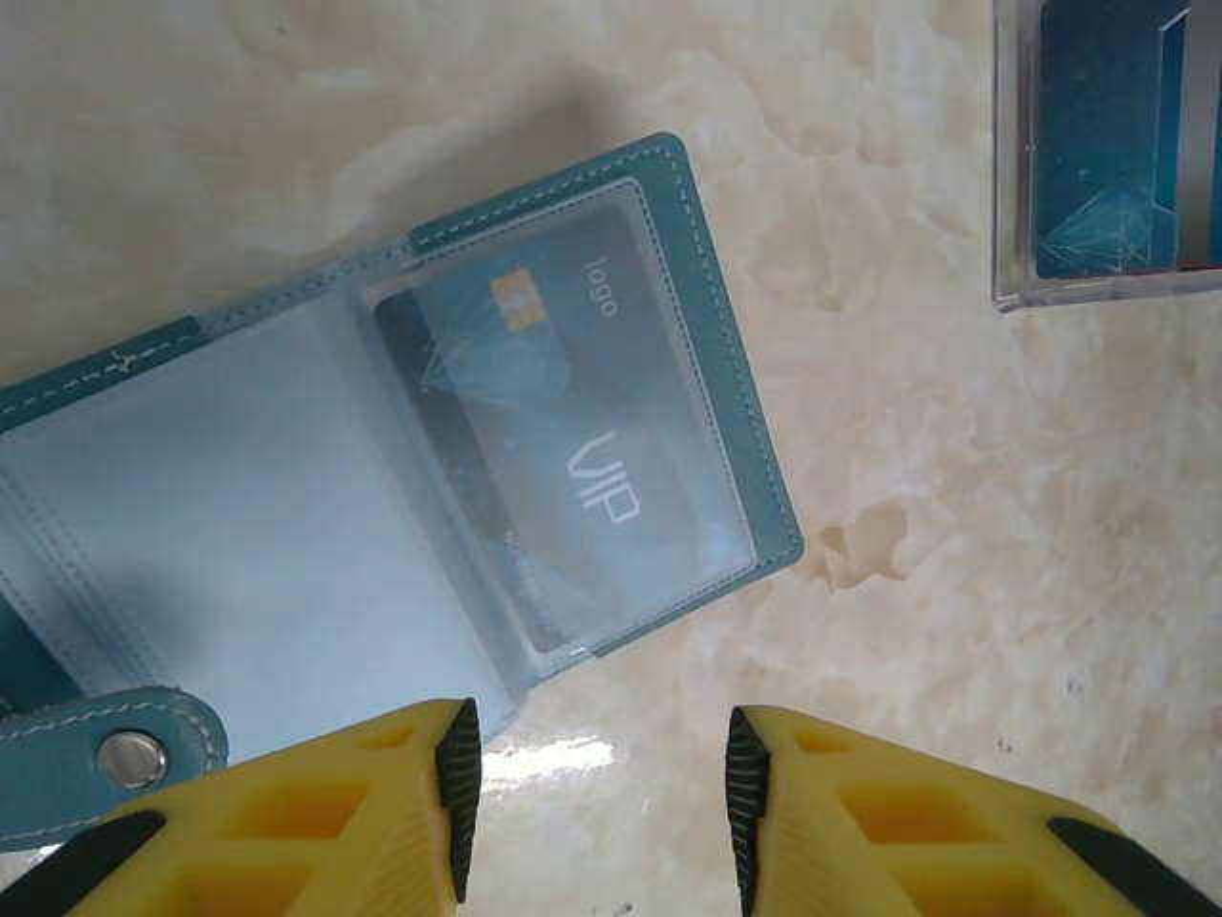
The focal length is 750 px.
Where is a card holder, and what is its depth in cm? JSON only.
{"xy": [434, 469], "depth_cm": 15.1}
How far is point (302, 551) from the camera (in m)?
0.14
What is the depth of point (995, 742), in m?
0.29
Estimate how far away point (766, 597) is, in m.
0.22
